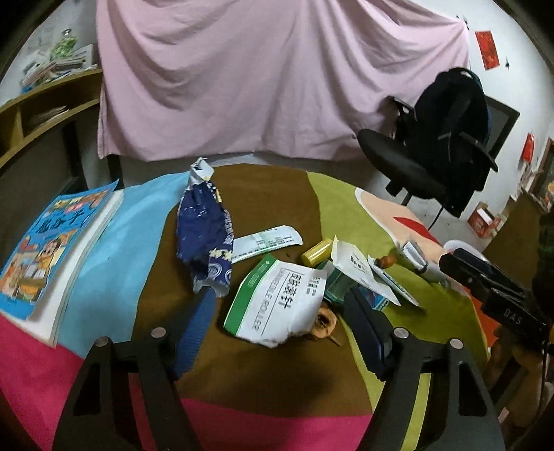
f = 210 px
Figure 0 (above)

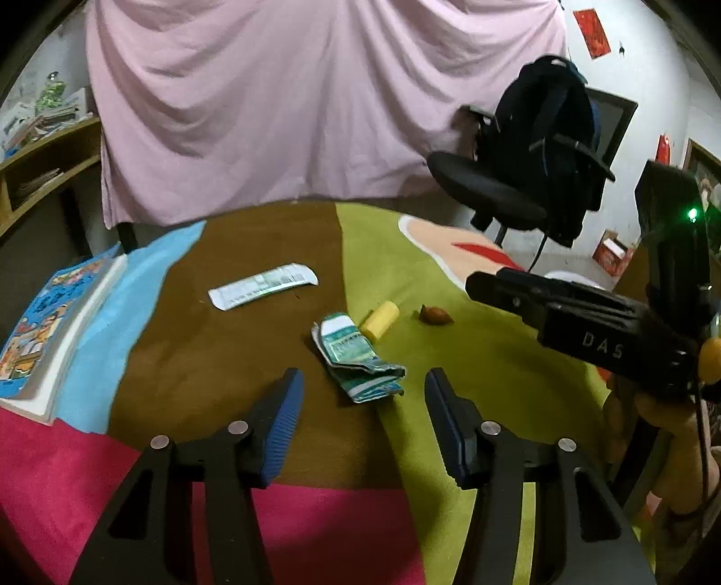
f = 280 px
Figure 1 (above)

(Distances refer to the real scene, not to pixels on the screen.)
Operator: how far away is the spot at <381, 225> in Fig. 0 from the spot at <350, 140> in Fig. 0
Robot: 0.857 m
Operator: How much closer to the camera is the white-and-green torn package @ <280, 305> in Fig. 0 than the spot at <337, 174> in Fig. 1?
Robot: 0.771 m
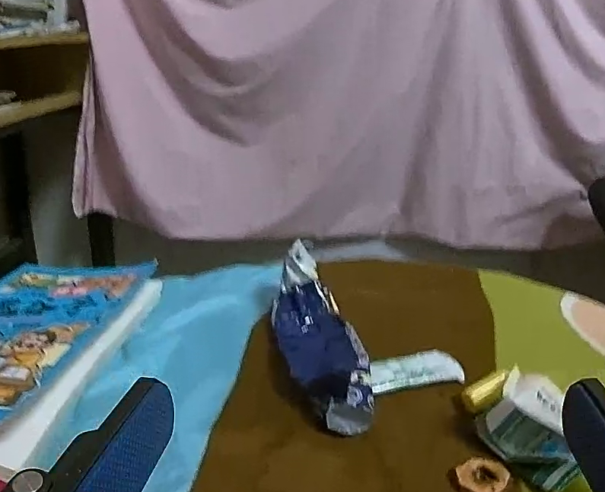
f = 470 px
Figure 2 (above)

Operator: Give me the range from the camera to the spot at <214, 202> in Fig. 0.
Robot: 0.182 m
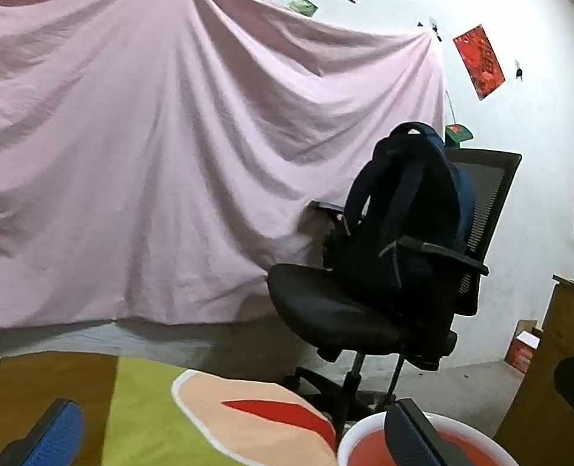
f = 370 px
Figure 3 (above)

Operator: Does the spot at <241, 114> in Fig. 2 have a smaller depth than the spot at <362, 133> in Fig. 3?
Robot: Yes
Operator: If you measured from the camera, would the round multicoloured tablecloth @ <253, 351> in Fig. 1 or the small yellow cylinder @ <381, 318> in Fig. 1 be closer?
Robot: The round multicoloured tablecloth
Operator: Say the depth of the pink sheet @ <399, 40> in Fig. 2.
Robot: 0.890 m
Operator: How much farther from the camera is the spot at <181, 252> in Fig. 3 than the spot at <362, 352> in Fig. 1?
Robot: 0.881 m
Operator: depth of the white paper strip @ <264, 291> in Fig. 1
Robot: 0.177 m
